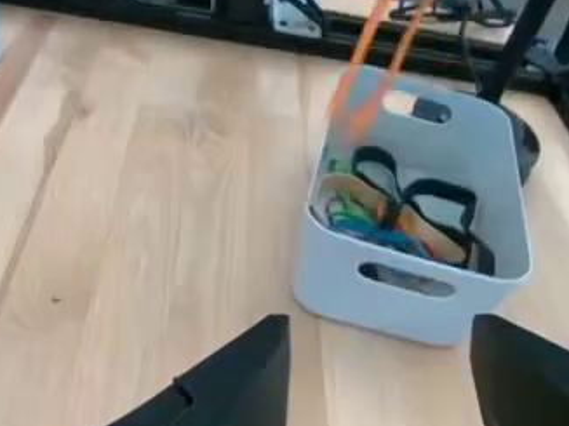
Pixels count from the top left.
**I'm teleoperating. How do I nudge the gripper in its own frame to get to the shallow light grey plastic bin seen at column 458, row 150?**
Right: 100mm, then down: 39mm, then forward: 370mm

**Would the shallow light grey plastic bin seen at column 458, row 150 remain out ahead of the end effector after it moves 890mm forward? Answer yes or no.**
No

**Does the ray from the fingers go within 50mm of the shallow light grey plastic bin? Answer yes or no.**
No

